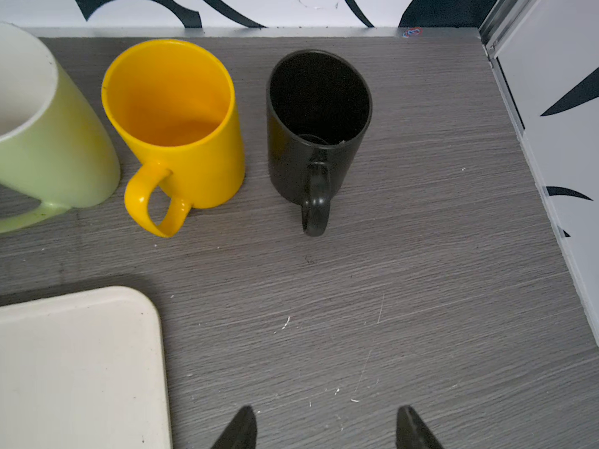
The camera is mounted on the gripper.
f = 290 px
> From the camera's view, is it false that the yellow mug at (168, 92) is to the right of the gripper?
yes
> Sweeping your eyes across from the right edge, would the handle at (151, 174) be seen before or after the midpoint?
after
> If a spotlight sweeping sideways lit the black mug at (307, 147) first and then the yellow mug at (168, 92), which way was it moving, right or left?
left
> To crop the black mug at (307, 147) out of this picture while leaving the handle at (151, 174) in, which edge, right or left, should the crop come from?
right
